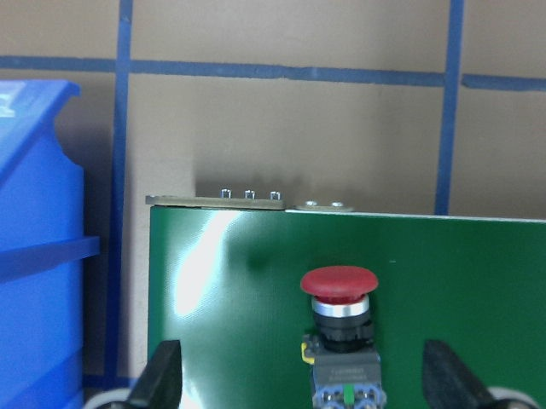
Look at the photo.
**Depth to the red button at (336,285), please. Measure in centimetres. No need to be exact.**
Its depth is about 22 centimetres.

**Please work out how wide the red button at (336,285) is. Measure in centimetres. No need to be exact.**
About 2 centimetres, judging by the image.

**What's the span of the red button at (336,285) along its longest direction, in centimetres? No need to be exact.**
It measures roughly 4 centimetres.

